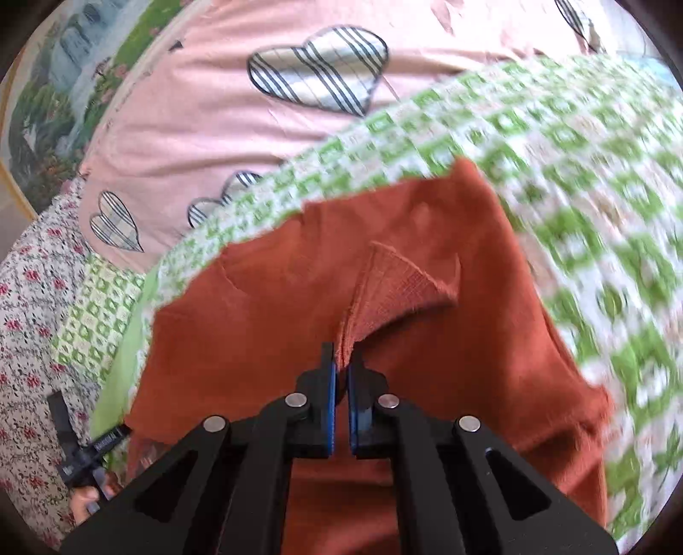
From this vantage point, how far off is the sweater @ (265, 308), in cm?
24.6
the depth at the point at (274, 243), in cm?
28.6
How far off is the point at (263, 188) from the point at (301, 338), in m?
0.278
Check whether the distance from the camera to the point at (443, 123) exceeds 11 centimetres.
yes
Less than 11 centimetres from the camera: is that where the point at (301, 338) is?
no
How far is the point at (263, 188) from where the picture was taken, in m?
0.381
